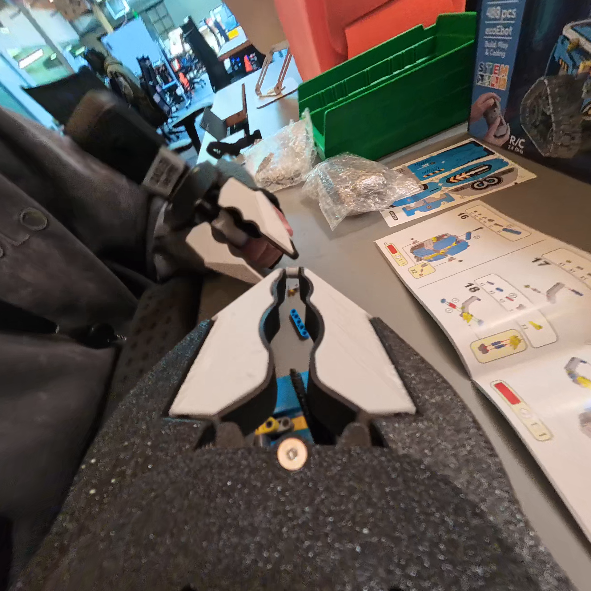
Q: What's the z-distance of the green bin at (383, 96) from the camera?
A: 347 millimeters
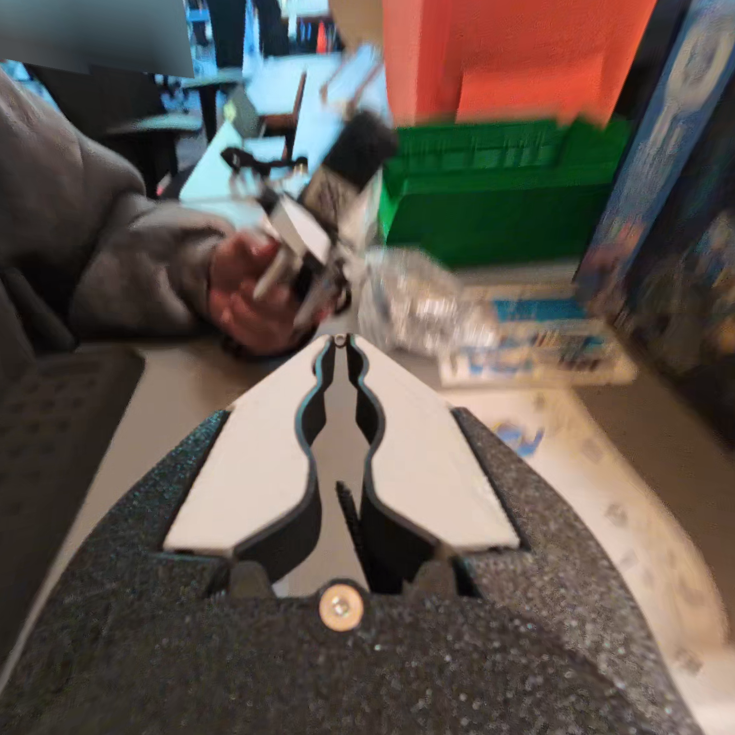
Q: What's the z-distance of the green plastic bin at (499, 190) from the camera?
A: 372 millimeters
